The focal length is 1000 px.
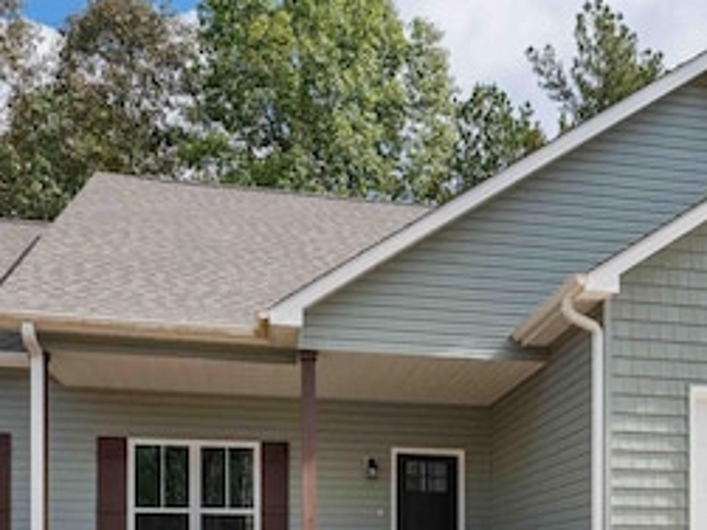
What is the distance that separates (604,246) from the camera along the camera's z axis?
1142cm

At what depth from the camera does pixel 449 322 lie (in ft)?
34.7

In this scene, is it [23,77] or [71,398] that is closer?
[71,398]

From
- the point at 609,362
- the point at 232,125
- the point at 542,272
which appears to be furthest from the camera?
the point at 232,125

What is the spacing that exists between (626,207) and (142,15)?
22592 mm

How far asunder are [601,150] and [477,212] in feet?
5.99

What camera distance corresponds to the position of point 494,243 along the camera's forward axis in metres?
11.0

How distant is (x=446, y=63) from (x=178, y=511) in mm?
20638

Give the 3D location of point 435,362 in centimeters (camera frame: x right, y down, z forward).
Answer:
(89, 105, 1069)

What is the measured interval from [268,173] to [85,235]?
1495cm

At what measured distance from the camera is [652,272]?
31.0ft

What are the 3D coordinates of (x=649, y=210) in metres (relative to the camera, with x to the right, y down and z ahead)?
(3.48, -0.64, 11.66)

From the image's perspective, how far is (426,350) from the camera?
34.1 feet

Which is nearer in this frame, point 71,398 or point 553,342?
point 553,342

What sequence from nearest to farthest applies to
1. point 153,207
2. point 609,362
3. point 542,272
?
point 609,362 → point 542,272 → point 153,207

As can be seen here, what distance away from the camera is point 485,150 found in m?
28.9

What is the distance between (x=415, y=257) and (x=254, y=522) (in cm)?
428

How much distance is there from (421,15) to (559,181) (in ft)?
65.7

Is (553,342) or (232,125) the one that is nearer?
(553,342)

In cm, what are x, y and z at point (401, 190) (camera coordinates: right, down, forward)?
(139, -202, 2838)

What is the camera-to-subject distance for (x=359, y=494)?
12.7 m

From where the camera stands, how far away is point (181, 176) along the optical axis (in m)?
30.3

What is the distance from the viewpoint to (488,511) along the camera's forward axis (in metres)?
12.9
